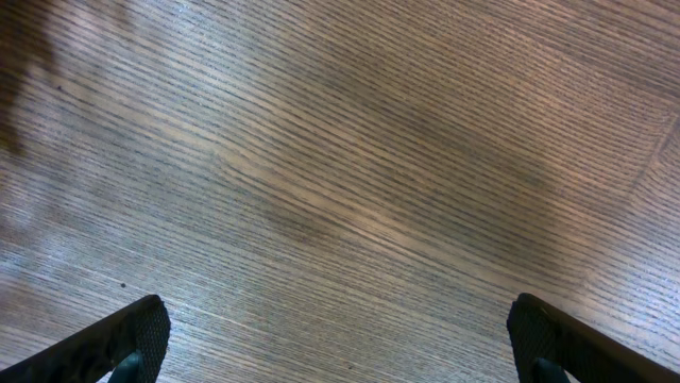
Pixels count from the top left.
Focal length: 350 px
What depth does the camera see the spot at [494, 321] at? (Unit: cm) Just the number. 15.0
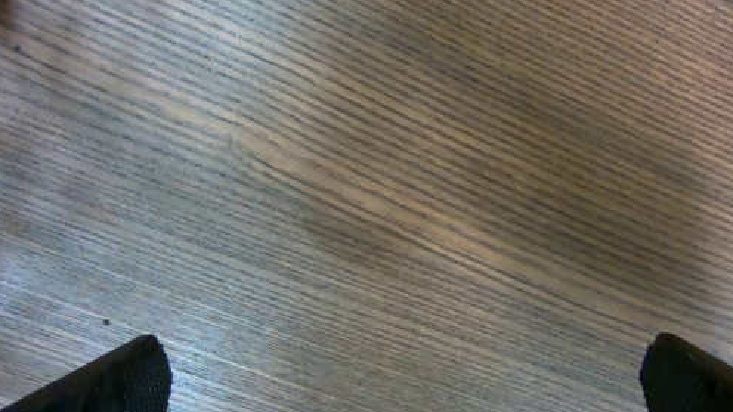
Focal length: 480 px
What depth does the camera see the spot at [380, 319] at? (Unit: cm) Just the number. 14.7
